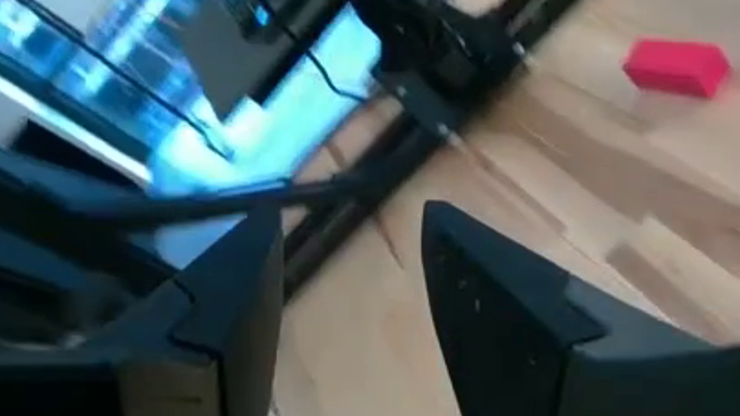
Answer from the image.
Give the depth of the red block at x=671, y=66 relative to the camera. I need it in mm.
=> about 435mm
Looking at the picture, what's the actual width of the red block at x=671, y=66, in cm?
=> about 3.8cm
